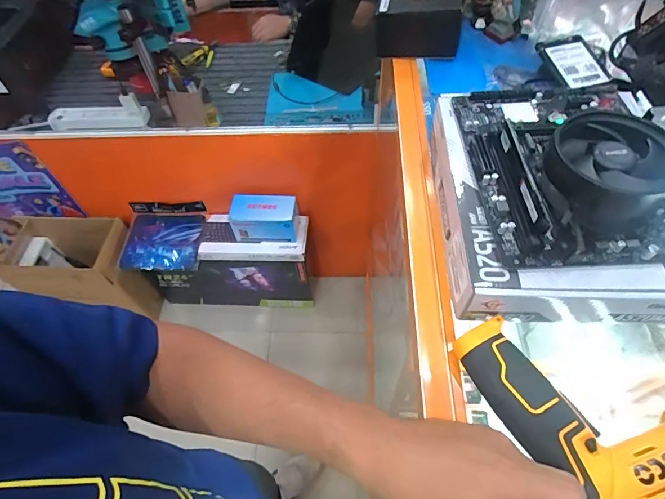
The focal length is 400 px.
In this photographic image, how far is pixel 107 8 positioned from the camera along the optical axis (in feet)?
3.022

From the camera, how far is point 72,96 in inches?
47.12

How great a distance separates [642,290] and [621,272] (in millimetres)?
20

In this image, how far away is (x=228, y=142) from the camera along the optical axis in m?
1.140

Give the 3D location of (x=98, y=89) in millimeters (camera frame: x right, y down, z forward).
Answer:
(-720, -494, 1238)

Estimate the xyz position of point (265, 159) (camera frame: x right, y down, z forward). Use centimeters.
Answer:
(-20.4, -27.4, 121.5)

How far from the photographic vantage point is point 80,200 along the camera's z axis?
1.366 m

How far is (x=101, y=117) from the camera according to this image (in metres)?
1.134

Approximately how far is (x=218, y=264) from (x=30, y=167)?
0.640 metres

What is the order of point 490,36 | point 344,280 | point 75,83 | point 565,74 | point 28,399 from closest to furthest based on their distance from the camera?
point 28,399, point 565,74, point 490,36, point 75,83, point 344,280

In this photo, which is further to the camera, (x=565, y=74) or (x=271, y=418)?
(x=565, y=74)

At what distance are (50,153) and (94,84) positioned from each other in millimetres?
257

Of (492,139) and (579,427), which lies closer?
(579,427)

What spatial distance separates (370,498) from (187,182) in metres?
1.160

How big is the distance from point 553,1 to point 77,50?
151.2 centimetres

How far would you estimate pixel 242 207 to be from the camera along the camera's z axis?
1.272 m

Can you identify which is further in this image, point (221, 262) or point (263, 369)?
point (221, 262)

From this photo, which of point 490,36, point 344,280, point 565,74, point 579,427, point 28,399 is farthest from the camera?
point 344,280

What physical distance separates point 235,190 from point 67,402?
3.698 ft

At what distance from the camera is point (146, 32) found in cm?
98.0

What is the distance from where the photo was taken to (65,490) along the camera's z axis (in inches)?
8.07

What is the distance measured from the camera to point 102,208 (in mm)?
1383

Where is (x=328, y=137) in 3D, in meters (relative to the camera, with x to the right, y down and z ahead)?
(-0.012, -0.321, 1.145)
